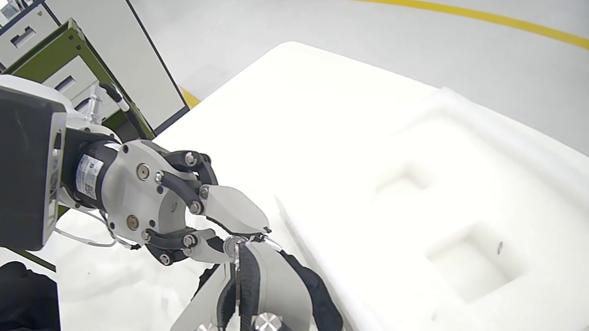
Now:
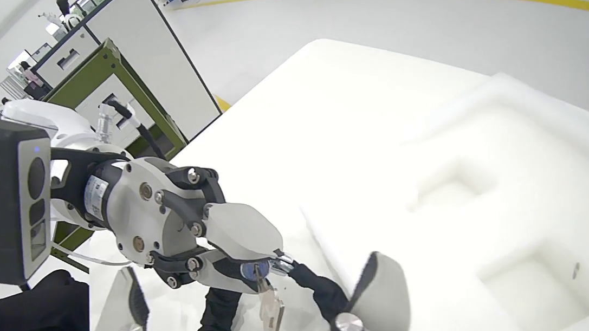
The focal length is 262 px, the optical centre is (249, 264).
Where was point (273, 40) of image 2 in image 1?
[239, 36]
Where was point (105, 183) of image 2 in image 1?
[100, 162]
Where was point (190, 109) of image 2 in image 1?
[156, 99]
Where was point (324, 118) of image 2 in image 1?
[295, 117]
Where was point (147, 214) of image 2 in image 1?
[143, 194]
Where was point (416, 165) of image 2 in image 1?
[376, 163]
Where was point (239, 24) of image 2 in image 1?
[204, 16]
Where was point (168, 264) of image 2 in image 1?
[164, 240]
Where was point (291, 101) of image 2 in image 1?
[264, 99]
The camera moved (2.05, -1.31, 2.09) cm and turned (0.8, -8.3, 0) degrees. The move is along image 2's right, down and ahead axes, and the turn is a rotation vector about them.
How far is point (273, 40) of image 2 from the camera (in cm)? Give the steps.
Match in image 1: (239, 36)
Lens distortion: too large to triangulate
Estimated depth ≈ 193.0 cm
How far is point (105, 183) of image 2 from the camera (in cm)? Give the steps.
Match in image 1: (100, 162)
Lens distortion: small
With the camera's turn undone = (100, 162) rotated by (-0.8, 8.3, 0) degrees = (147, 173)
Parallax in x = 147 − 105 = 42 px
Pixels from centre = 147 − 249 = -102 px
Depth = (focal length × move right − pixels from centre × move ahead) / parallax = (262 × 2.05 − (-102) × 2.09) / 42 = (537.1 − (-213.18)) / 42 = 750.28 / 42 = 17.9 cm
